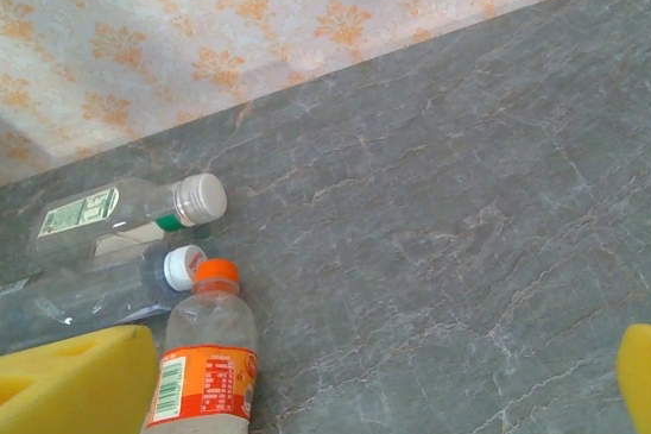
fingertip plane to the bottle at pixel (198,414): 0.101 m
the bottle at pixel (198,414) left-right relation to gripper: Left
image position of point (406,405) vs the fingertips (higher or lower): Lower
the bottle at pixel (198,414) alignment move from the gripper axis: 0.103 m to the left, 0.158 m down
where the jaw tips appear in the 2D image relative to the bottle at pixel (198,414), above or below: Above
